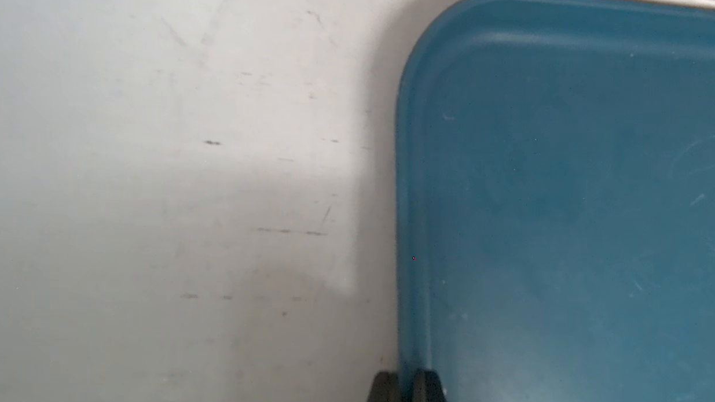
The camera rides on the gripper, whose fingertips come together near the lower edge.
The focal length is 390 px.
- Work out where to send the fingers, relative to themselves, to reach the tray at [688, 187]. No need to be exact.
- 0.08 meters right, 0.03 meters up and 0.04 meters forward, relative to the hand.
